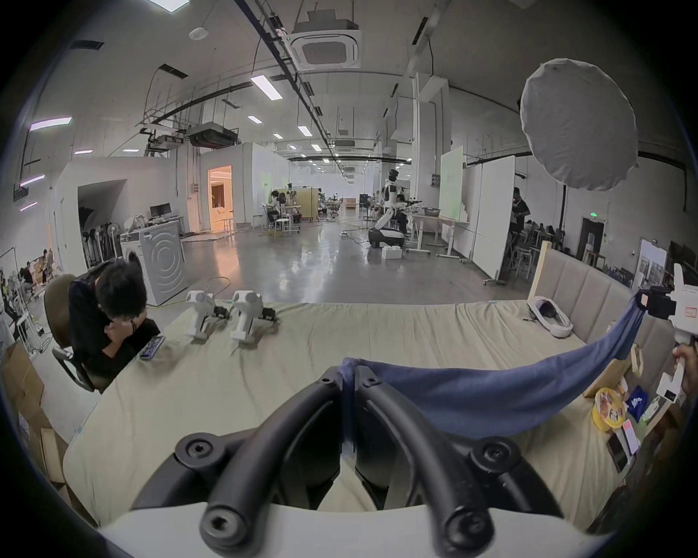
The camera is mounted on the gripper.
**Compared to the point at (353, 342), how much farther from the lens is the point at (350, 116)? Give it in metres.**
4.57

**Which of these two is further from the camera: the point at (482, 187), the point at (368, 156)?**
point at (368, 156)

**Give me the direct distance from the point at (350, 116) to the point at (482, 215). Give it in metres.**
5.44

